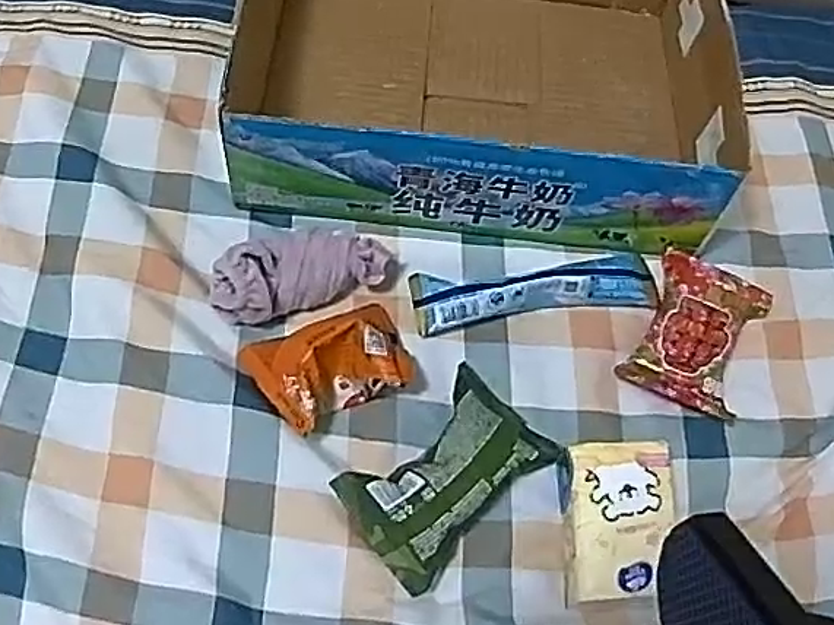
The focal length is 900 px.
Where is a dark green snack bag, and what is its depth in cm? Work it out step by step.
Location: (412, 513)
Edge pixels: (371, 545), (510, 409)
Size in pixels = √((510 - 371)² + (545 - 409)²) = 194 px
Actual size ≈ 11.3 cm
Distance from the camera = focal length × actual size / size in pixels = 900 × 11.3 / 194 = 52.4 cm
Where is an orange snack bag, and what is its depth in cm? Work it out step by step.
Location: (339, 361)
Edge pixels: (265, 396), (396, 332)
Size in pixels = √((396 - 265)² + (396 - 332)²) = 146 px
Actual size ≈ 8.7 cm
Distance from the camera = focal length × actual size / size in pixels = 900 × 8.7 / 146 = 53.6 cm
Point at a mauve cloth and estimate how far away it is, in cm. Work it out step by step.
Location: (282, 275)
Edge pixels: (212, 297), (381, 243)
Size in pixels = √((381 - 212)² + (297 - 243)²) = 177 px
Actual size ≈ 11.2 cm
Distance from the camera = focal length × actual size / size in pixels = 900 × 11.2 / 177 = 56.9 cm
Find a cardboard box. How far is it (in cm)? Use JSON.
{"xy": [478, 57], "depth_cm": 68.4}
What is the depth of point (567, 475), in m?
0.510
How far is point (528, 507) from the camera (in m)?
0.511
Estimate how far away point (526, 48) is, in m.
0.687
